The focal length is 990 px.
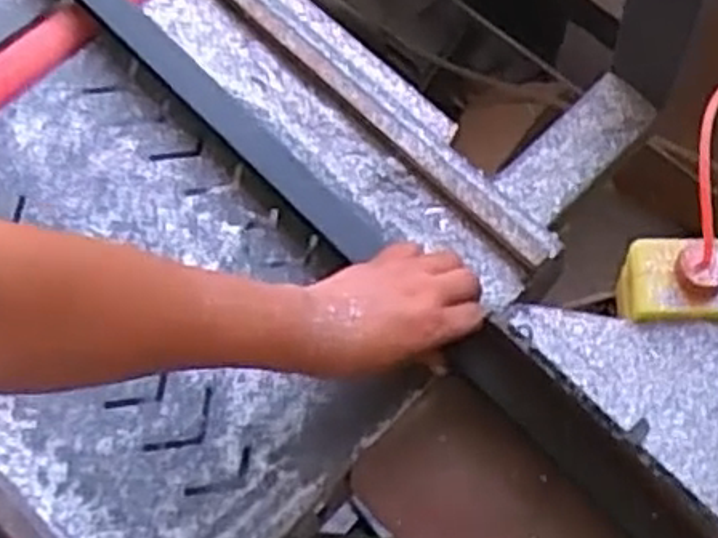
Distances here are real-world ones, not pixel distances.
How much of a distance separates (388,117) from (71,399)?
30.0 cm

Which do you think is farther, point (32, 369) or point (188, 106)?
point (188, 106)

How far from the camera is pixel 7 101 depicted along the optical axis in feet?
2.79

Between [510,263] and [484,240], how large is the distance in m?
0.03

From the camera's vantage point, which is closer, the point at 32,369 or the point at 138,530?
the point at 32,369

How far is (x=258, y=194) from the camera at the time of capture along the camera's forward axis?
775 mm

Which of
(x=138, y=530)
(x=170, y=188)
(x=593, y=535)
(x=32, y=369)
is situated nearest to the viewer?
(x=32, y=369)

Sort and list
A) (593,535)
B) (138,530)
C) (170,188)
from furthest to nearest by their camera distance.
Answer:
(170,188)
(138,530)
(593,535)

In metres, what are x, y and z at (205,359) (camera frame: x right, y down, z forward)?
(-0.080, 0.048, 0.583)

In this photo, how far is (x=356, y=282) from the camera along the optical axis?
670 mm

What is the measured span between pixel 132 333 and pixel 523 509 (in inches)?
11.65

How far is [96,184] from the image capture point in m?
0.81

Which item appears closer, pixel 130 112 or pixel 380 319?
pixel 380 319

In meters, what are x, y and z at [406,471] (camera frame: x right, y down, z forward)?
(0.036, 0.139, 0.709)

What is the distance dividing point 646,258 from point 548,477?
172mm

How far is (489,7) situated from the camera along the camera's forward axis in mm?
1471

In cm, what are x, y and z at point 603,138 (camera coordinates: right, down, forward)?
(20.3, -10.8, 79.7)

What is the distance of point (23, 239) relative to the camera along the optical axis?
1.569 ft

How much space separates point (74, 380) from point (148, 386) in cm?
21.7

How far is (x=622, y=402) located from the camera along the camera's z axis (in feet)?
2.23

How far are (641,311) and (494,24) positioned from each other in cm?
87.6

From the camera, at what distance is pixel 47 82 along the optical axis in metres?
0.85

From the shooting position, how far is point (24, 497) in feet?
2.39
